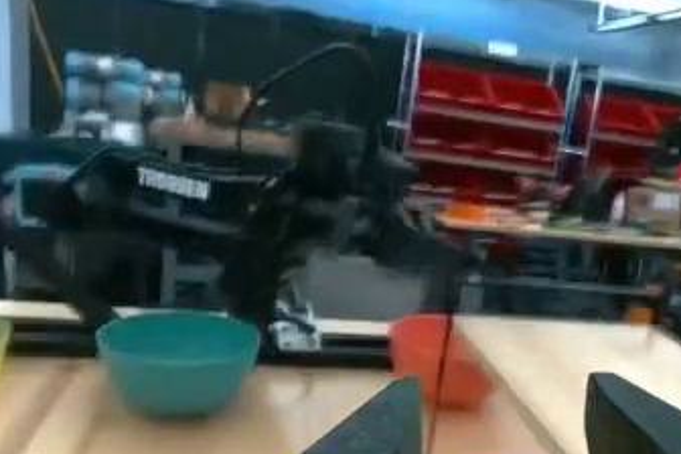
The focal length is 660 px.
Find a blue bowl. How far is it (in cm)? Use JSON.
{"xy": [173, 386], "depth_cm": 56.4}
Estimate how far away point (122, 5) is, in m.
3.913
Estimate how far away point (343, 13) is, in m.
4.660
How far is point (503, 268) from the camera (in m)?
3.201
